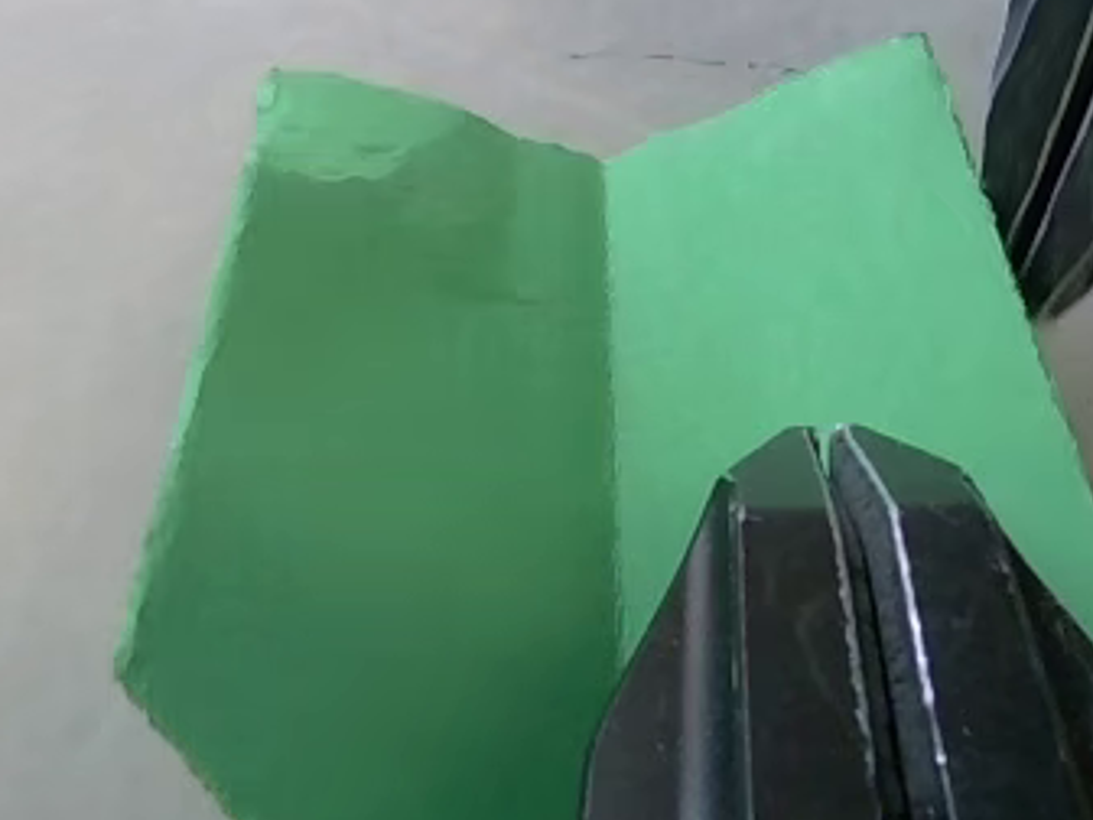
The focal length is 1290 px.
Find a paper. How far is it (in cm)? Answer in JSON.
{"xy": [489, 356], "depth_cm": 11.7}
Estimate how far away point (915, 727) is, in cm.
6.3
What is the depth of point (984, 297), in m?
0.11
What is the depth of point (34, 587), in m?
0.13
